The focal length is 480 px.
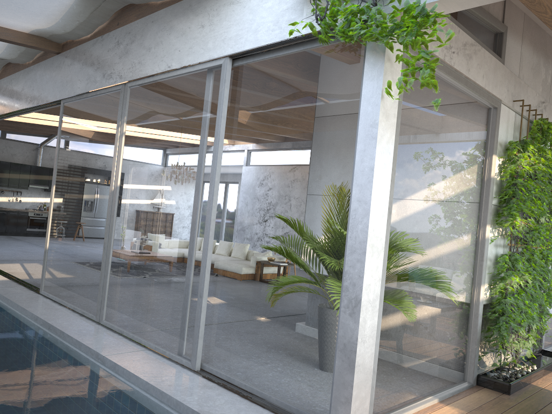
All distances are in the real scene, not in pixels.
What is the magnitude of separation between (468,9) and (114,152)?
3.89 meters

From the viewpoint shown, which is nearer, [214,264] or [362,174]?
[362,174]

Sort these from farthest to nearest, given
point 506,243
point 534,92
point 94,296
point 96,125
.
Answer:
point 96,125 → point 94,296 → point 534,92 → point 506,243

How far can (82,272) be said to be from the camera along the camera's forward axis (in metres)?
5.79

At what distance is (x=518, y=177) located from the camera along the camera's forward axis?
14.8ft

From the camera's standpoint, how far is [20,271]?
27.5 ft

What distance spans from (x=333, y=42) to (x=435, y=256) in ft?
5.97

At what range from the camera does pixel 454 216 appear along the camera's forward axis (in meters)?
3.98

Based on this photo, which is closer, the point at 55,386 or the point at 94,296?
the point at 55,386

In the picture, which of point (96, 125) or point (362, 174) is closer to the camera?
point (362, 174)

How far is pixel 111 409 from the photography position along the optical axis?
333cm

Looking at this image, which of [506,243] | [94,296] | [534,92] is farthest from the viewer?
[94,296]

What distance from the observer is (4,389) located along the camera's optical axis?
11.4ft

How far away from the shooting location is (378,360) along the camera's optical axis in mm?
3262

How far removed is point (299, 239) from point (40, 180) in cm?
1457

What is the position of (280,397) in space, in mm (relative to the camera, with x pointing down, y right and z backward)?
(1398, 30, -3507)

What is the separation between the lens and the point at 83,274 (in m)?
5.76

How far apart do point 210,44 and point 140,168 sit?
153cm

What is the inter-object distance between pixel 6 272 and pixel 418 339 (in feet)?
23.7

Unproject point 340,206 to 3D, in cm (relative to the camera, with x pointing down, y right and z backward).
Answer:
(0, 44, -327)

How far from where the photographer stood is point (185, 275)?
14.2 feet

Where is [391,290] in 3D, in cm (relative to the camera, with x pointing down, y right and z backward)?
(58, 81, -334)

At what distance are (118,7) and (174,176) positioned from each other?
2.45 metres
